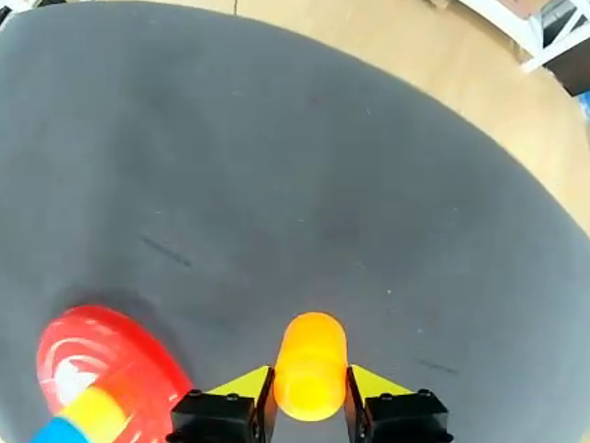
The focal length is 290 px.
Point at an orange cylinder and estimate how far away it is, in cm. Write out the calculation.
Pixel: (311, 362)
Opposite edges: (275, 363), (345, 370)
Apparent size = √((345 − 275)² + (370 − 363)²) = 70 px
Actual size ≈ 3.0 cm
Depth = focal length × actual size / apparent size = 290 × 3.0 / 70 = 12.4 cm
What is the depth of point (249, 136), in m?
0.18
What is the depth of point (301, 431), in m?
0.21
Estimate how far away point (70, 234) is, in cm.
17.5
